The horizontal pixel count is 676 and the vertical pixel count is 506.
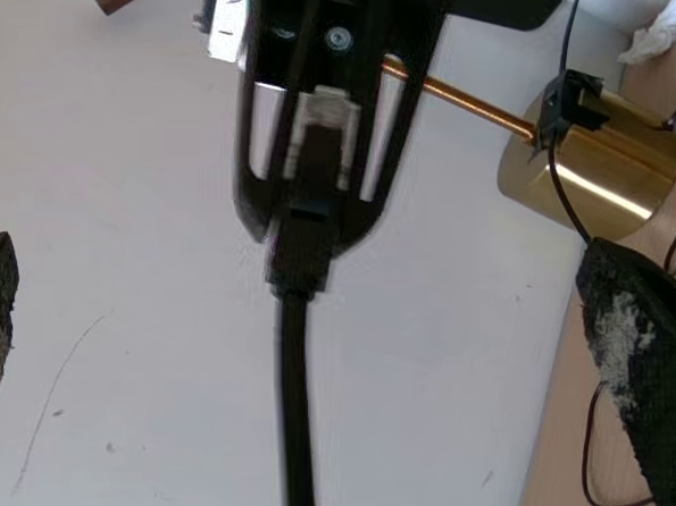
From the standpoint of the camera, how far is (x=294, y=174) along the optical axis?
0.154 m

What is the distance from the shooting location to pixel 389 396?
0.611m

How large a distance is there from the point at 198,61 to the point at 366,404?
33.6 cm

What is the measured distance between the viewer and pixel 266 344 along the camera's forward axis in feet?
1.938

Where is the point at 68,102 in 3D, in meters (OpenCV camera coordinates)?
(-0.228, -0.128, 0.608)

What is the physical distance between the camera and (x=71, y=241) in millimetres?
569

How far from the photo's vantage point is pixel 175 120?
2.083ft

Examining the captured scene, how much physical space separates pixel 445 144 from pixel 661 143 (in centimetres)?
17.8

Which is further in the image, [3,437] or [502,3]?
[3,437]

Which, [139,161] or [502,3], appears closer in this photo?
[502,3]

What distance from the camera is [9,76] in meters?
0.598

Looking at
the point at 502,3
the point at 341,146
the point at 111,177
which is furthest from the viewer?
the point at 111,177

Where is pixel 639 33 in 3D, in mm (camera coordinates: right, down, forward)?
(294, -216, 784)

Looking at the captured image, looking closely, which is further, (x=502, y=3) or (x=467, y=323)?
(x=467, y=323)

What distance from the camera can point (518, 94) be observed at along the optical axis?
0.759 m

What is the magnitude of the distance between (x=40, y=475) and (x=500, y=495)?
14.41 inches

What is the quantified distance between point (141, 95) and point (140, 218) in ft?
0.377

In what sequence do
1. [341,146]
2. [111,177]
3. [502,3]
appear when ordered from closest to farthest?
1. [341,146]
2. [502,3]
3. [111,177]

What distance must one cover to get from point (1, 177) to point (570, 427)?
0.501 m

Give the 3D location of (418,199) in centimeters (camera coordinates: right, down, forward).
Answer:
(7.1, -4.8, 68.6)

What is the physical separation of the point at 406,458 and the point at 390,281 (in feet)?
0.491

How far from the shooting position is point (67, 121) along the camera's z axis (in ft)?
1.974

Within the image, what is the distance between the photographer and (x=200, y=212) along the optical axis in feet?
2.011
